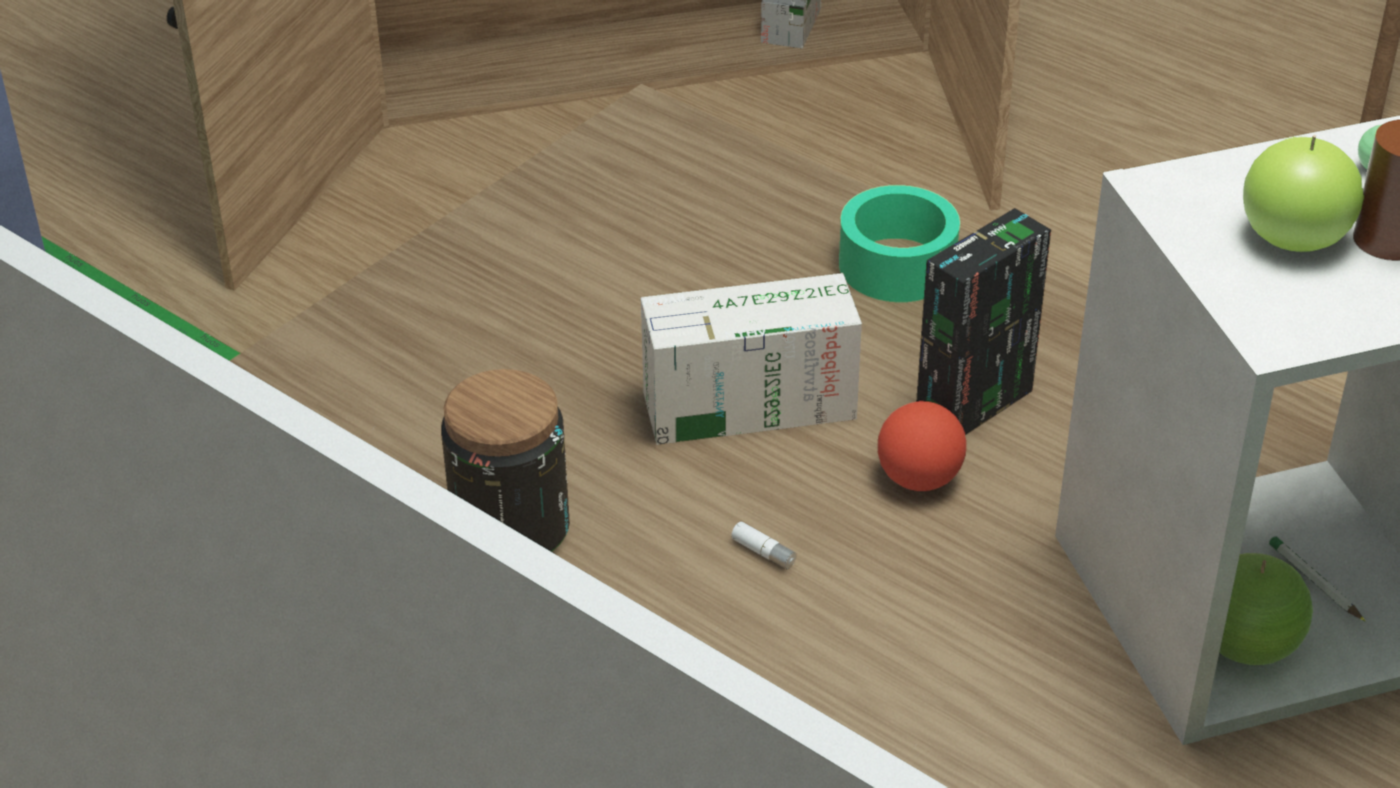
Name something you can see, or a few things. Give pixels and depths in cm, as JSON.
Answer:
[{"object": "box", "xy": [983, 319], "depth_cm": 169.9}, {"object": "battery", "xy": [764, 545], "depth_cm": 166.1}]

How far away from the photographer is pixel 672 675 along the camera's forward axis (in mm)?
1077

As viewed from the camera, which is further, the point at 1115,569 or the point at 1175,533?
the point at 1115,569

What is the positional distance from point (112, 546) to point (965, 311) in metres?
0.634

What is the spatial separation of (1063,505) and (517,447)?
0.398 metres

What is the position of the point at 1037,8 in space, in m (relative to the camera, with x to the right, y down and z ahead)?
(0.518, -0.592, 3.506)

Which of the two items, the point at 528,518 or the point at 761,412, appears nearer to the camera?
the point at 528,518

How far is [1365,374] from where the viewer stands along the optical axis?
1642 millimetres

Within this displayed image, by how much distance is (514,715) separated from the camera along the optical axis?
1.200 metres

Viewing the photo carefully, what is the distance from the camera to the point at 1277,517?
5.506 ft

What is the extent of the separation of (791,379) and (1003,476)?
17.7 centimetres

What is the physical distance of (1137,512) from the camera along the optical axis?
152.7 centimetres

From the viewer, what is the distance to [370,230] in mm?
3091

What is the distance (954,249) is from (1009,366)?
0.415 ft

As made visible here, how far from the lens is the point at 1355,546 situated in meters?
1.655

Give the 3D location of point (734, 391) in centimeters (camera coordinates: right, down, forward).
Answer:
(2.6, -0.2, 174.1)

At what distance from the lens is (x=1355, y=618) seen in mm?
1601

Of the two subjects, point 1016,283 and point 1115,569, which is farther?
point 1016,283
